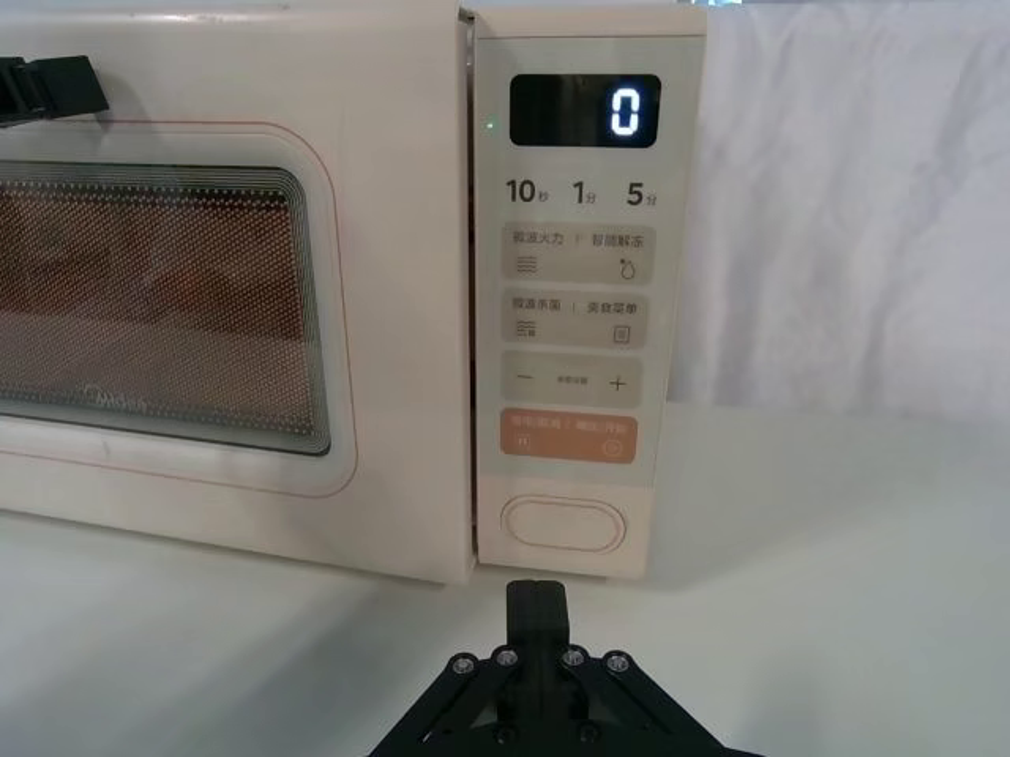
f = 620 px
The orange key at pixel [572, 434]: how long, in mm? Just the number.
59

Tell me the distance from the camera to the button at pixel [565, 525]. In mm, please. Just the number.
289

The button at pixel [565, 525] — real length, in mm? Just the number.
58

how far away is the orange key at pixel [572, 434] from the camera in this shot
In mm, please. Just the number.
270

